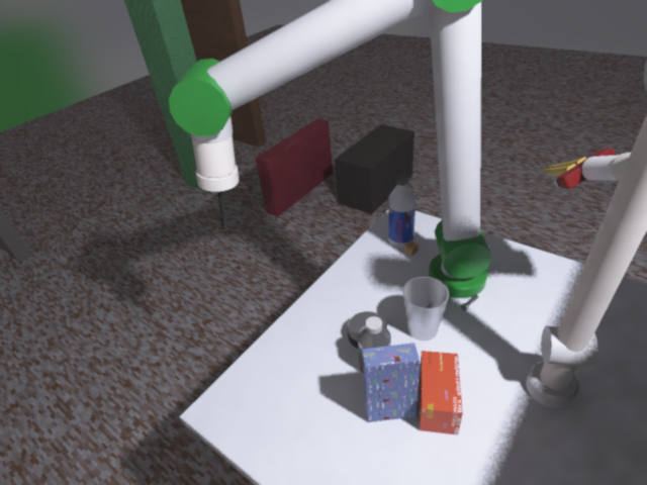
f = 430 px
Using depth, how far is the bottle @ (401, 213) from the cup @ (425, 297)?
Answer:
Around 247 millimeters.
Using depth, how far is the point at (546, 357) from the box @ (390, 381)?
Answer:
Around 264 millimeters.
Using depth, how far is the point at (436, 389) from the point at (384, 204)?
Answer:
Around 1890 millimeters.
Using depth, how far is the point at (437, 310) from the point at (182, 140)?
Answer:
Around 2277 millimeters.
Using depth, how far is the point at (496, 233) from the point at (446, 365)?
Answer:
Around 1660 millimeters.
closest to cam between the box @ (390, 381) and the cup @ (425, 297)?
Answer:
The box.
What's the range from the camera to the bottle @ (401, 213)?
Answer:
Around 1073 millimeters.
